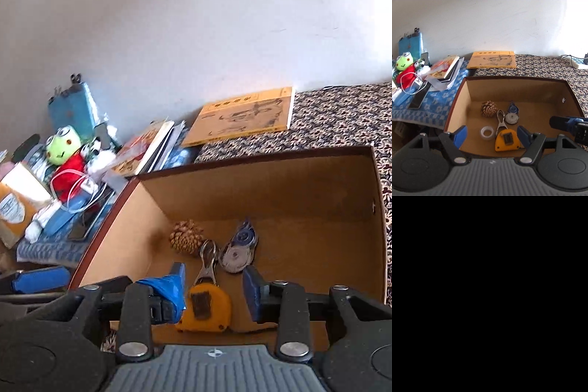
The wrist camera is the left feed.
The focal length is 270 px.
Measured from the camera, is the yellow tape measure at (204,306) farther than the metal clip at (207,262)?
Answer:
Nope
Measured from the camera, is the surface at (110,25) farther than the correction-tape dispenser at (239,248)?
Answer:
Yep
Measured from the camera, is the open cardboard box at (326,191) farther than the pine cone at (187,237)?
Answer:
Nope
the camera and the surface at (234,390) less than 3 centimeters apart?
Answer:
Nope
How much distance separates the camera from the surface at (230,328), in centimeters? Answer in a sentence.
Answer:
The surface at (230,328) lies at roughly 27.7 centimeters from the camera.
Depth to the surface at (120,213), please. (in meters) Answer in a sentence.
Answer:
In camera coordinates, the surface at (120,213) has a depth of 0.371 meters.
